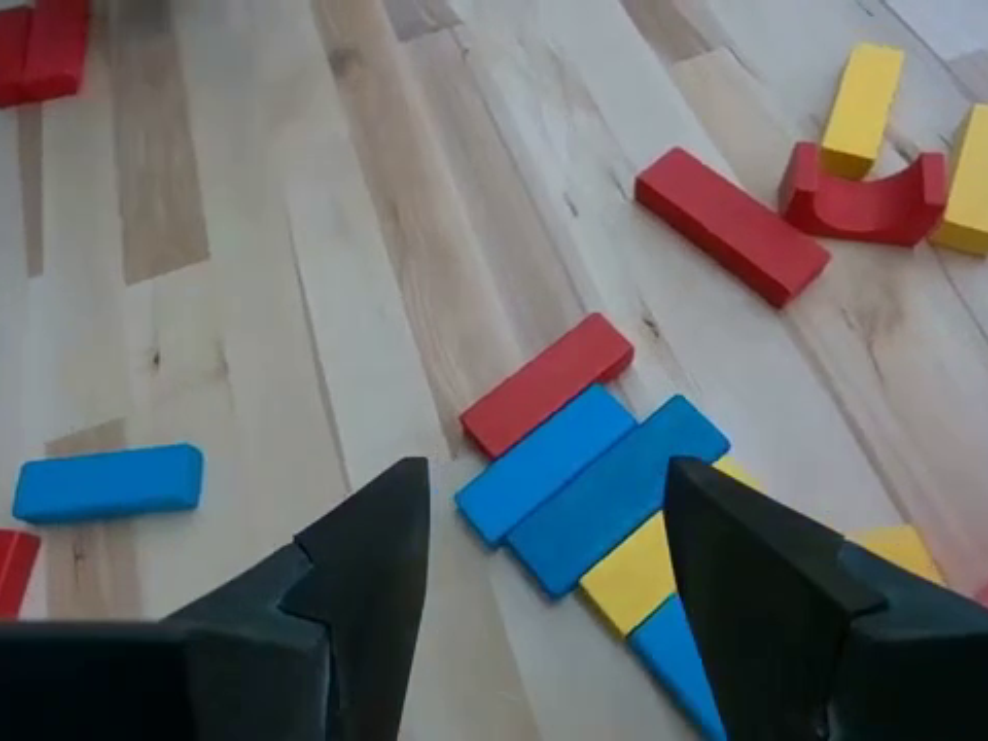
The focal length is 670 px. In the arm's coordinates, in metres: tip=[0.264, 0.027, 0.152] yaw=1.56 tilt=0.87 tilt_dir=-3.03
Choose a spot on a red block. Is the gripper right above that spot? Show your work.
Red block: at (587, 357)
Spot straight below the gripper: (570, 630)
Error right in the picture ≈ 0.014 m
Error up in the picture ≈ 0.105 m
Picture right, in the arm's axes = (cos(yaw), sin(yaw)) = (cos(1.56), sin(1.56)) = (0.011, 1.000)
Picture up, in the arm's axes = (-sin(yaw), cos(yaw)) = (-1.000, 0.011)
Move = error right × picture right + error up × picture up = 0.014 × (0.011, 1.000) + 0.105 × (-1.000, 0.011) = (-0.105, 0.015) m
New position = tip + move = (0.264, 0.027) + (-0.105, 0.015) = (0.159, 0.042) m
Length of the move = √((-0.105)² + 0.015²) = 0.106 m
Lined up (within 0.02 m)? 0.106 ≥ 0.02, so no
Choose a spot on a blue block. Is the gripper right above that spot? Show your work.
Blue block: at (546, 460)
Spot straight below the gripper: (570, 630)
Error right in the picture ≈ -0.006 m
Error up in the picture ≈ 0.061 m
Picture right, in the arm's axes = (cos(yaw), sin(yaw)) = (cos(1.56), sin(1.56)) = (0.011, 1.000)
Picture up, in the arm's axes = (-sin(yaw), cos(yaw)) = (-1.000, 0.011)
Move = error right × picture right + error up × picture up = -0.006 × (0.011, 1.000) + 0.061 × (-1.000, 0.011) = (-0.061, -0.005) m
New position = tip + move = (0.264, 0.027) + (-0.061, -0.005) = (0.203, 0.022) m
Length of the move = √((-0.061)² + (-0.005)²) = 0.061 m
Lined up (within 0.02 m)? 0.061 ≥ 0.02, so no
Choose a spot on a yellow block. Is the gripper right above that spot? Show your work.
Yellow block: at (972, 233)
Spot straight below the gripper: (570, 630)
Error right in the picture ≈ 0.182 m
Error up in the picture ≈ 0.157 m
Picture right, in the arm's axes = (cos(yaw), sin(yaw)) = (cos(1.56), sin(1.56)) = (0.011, 1.000)
Picture up, in the arm's axes = (-sin(yaw), cos(yaw)) = (-1.000, 0.011)
Move = error right × picture right + error up × picture up = 0.182 × (0.011, 1.000) + 0.157 × (-1.000, 0.011) = (-0.155, 0.184) m
New position = tip + move = (0.264, 0.027) + (-0.155, 0.184) = (0.109, 0.211) m
Length of the move = √((-0.155)² + 0.184²) = 0.241 m
Lined up (within 0.02 m)? 0.241 ≥ 0.02, so no
